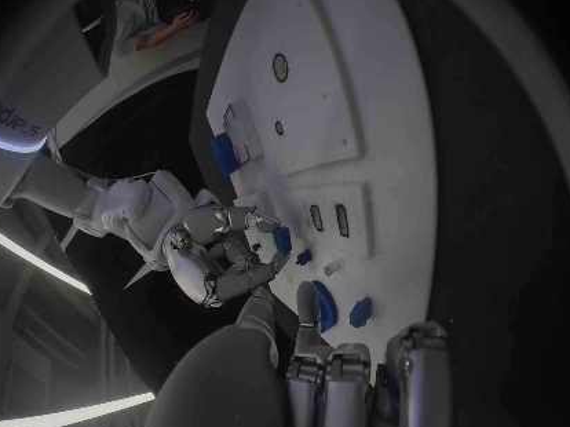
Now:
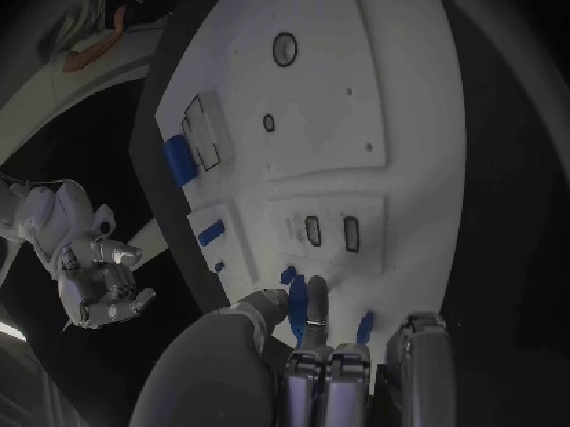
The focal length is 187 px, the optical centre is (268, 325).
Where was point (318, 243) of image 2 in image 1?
[321, 228]
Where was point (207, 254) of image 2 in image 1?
[248, 235]
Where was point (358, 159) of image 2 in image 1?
[338, 153]
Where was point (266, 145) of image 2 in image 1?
[279, 146]
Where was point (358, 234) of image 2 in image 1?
[347, 220]
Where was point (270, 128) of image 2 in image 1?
[280, 132]
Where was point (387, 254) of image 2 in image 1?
[374, 239]
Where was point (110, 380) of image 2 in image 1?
[161, 339]
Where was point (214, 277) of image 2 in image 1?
[255, 255]
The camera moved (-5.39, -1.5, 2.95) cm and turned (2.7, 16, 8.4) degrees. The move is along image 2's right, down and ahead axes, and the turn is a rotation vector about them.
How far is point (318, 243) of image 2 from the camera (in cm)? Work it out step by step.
Same point in image 1: (321, 228)
Lens distortion: too large to triangulate
Depth ≈ 15.8 cm
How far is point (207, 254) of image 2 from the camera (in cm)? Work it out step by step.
Same point in image 1: (248, 235)
Lens distortion: too large to triangulate
Depth ≈ 33.6 cm
